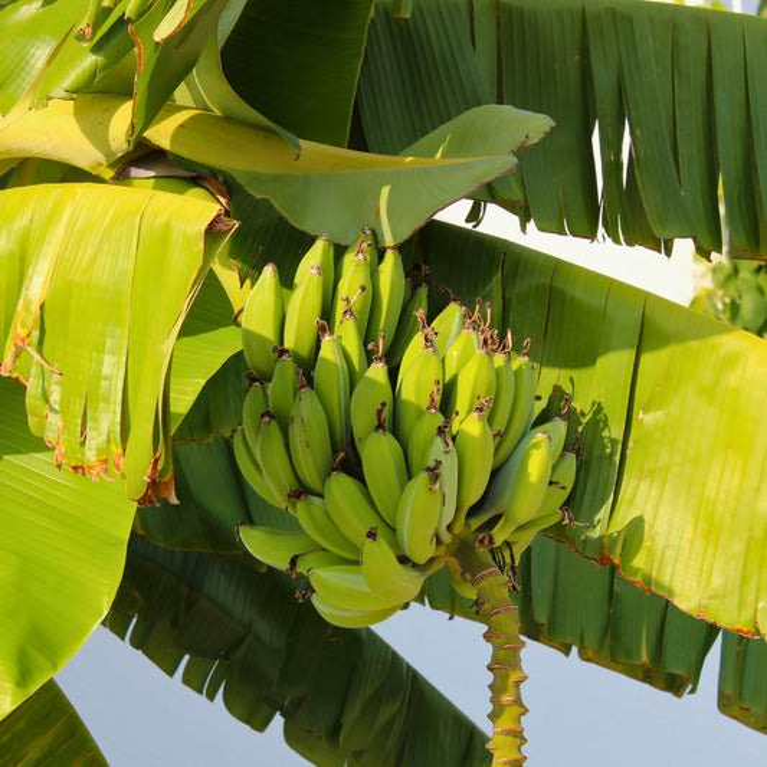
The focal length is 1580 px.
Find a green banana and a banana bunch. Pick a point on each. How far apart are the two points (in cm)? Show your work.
Green banana: at (333, 387), depth ≈ 162.3 cm
Banana bunch: at (386, 430), depth ≈ 157.7 cm
Offset across the image ≈ 6.9 cm
Depth offset = 162.3 − 157.7 = 4.6 cm
Total distance = √(offset across the image² + depth offset²) = √(6.9² + 4.6²) = 8.3 cm
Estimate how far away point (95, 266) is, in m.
1.563
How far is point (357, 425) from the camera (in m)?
1.610
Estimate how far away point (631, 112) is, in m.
2.079
